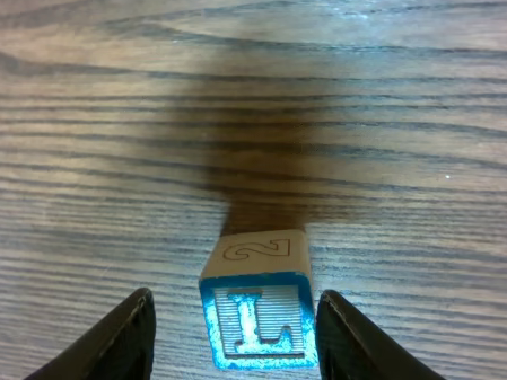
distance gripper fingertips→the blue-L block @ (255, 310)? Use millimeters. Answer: approximately 6 millimeters
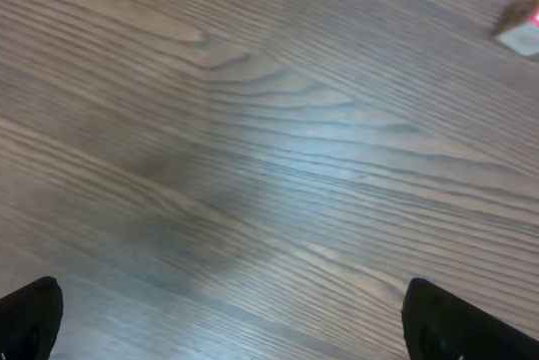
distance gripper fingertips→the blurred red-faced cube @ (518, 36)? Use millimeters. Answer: approximately 293 millimeters
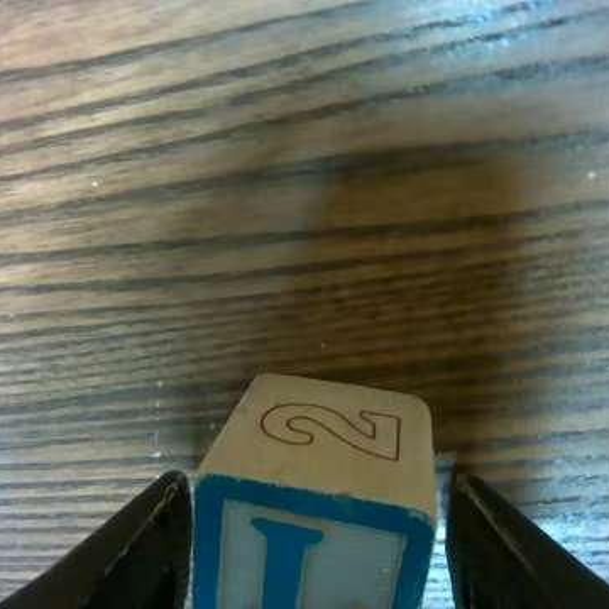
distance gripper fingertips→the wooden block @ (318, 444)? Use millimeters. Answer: approximately 23 millimeters
